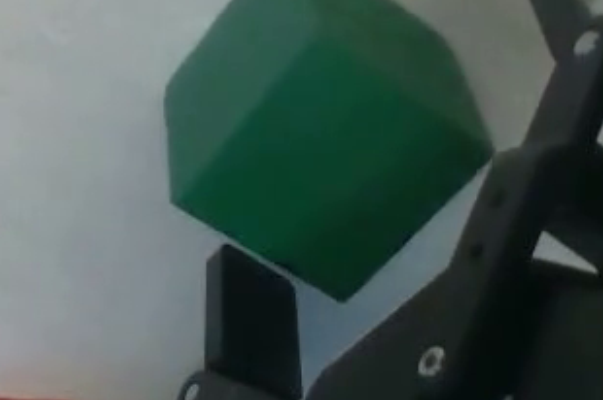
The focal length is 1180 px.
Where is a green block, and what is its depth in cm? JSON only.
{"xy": [325, 127], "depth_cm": 23.3}
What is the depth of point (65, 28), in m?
0.27
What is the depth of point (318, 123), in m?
0.23
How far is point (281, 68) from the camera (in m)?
0.23
